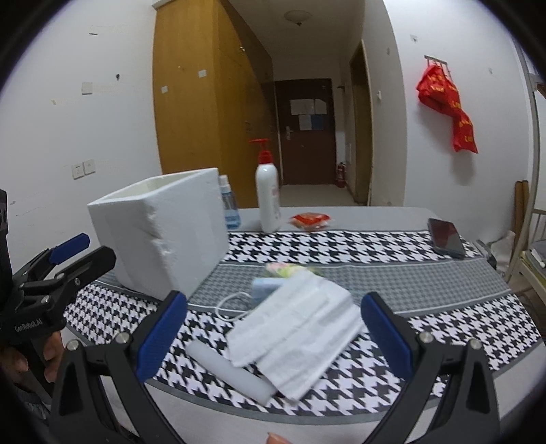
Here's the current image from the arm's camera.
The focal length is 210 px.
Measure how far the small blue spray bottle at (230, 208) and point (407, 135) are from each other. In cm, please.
roughly 121.6 centimetres
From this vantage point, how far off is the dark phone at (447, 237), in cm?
The camera is 33.1 centimetres from the dark phone at (447, 237).
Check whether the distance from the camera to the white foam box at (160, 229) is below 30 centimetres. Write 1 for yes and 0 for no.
1
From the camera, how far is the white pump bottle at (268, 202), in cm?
About 42.6 centimetres from the camera.
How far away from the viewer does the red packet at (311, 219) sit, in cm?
It's roughly 45.1 centimetres from the lens.
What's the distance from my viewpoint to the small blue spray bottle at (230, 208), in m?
0.490 metres or so.
